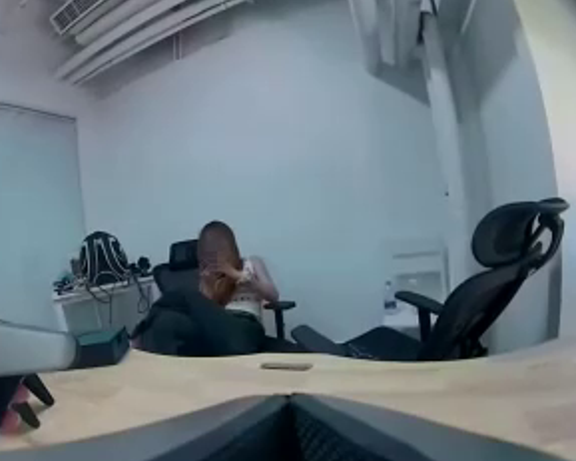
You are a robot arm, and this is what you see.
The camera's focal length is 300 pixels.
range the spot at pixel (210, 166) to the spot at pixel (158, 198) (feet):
1.8
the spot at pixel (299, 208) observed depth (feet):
6.7
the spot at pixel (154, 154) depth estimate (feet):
7.9
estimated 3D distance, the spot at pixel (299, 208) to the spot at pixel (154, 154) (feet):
4.5
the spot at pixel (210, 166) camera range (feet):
7.3
